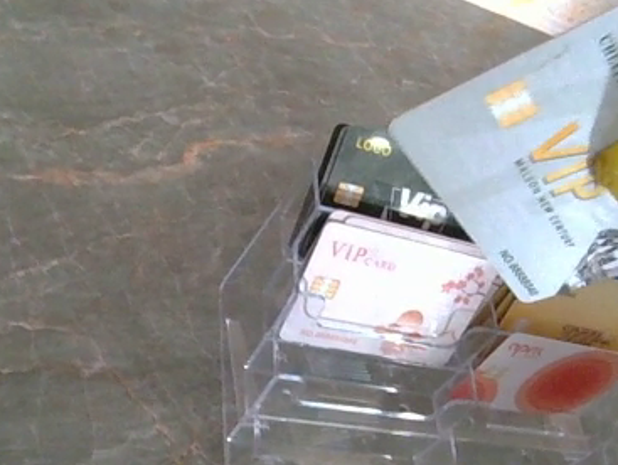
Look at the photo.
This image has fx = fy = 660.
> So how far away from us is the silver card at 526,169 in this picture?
around 17.0 centimetres
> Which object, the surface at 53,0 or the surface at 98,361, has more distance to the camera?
the surface at 53,0
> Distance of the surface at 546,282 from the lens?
around 19.7 centimetres
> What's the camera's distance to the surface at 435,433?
around 31.2 centimetres
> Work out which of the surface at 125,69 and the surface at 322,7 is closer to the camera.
the surface at 125,69
